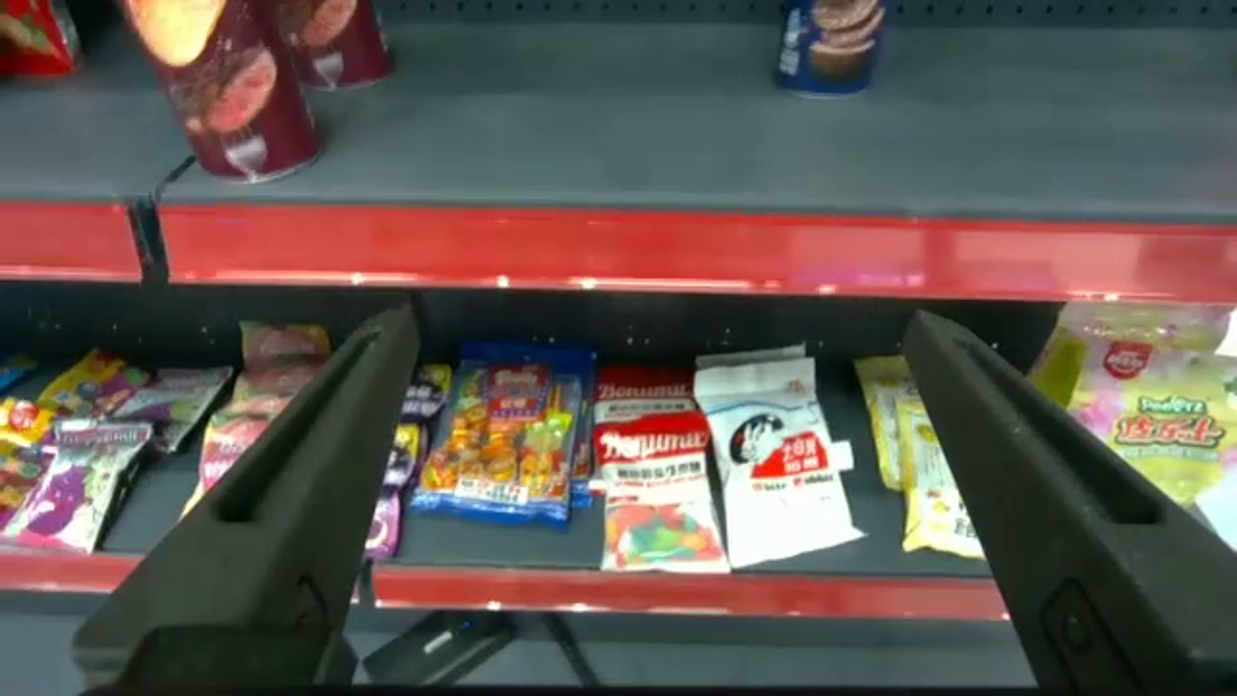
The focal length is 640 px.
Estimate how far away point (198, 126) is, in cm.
32.8
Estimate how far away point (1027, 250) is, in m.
0.326
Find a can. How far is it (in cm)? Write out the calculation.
Location: (213, 41)
Opposite edges: (172, 101), (287, 51)
Span in the image = sqrt((287 - 172)^2 + (101 - 51)^2) = 125 px
Real span ≈ 6.2 cm
Depth = focal length * real span / span in the image = 640 * 6.2 / 125 = 31.7 cm
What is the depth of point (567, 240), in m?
0.332
